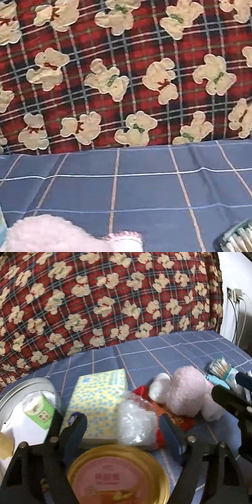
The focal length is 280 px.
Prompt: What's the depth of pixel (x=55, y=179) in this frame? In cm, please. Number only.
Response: 38.5

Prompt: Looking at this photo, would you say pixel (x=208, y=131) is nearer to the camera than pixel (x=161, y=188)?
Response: no

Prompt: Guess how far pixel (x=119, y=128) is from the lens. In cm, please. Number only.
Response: 49.4

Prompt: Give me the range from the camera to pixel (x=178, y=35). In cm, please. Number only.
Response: 44.5

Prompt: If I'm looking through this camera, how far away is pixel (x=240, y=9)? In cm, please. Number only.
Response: 42.0

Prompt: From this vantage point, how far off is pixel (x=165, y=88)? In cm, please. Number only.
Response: 47.2

